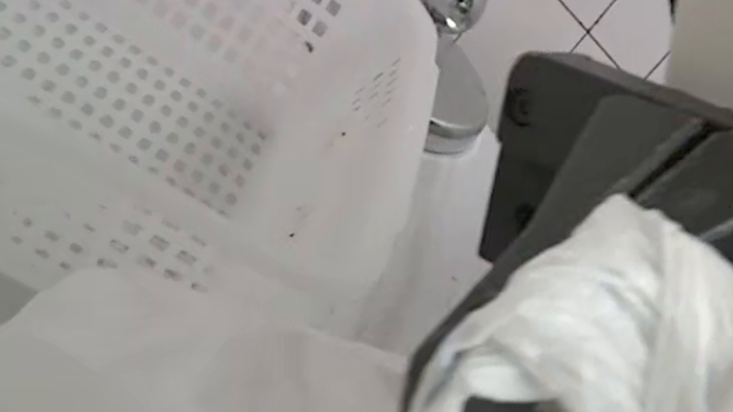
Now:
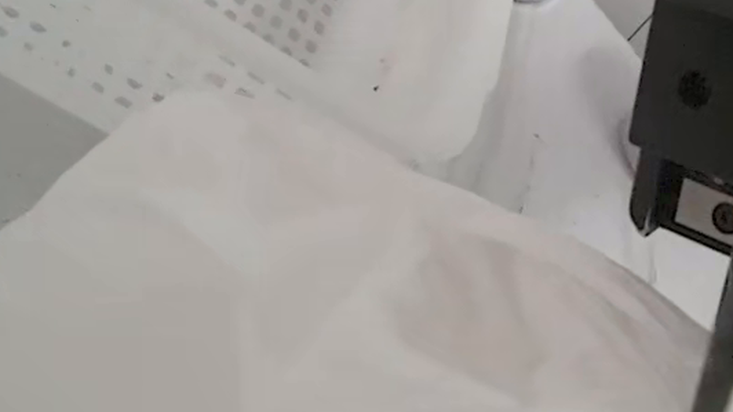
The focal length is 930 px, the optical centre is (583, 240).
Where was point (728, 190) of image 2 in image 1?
moved
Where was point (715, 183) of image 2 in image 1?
moved
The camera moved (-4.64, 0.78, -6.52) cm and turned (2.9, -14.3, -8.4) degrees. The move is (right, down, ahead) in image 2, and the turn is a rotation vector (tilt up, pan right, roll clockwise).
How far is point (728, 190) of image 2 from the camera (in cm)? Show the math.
In image 1: it moved, so can't triangulate
Estimated depth ≈ 17.9 cm
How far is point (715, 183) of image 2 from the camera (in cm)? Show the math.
In image 1: it moved, so can't triangulate
Estimated depth ≈ 17.8 cm
